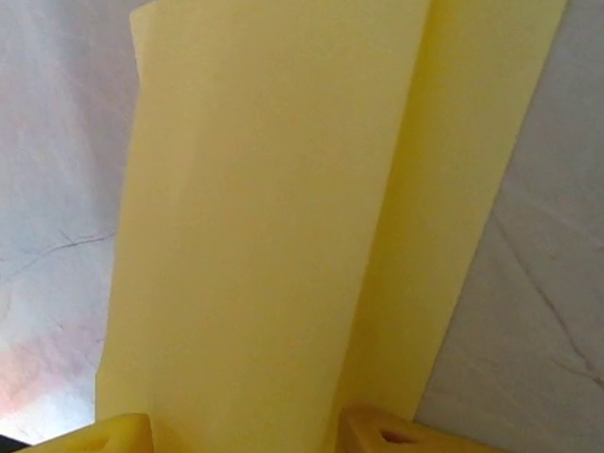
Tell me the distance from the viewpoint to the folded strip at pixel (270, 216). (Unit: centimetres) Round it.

around 8 centimetres

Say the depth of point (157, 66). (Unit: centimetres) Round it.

around 9 centimetres

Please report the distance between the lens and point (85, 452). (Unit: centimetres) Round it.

around 7 centimetres

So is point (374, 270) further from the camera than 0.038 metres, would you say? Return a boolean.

true

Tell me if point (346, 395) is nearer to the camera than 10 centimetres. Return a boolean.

true

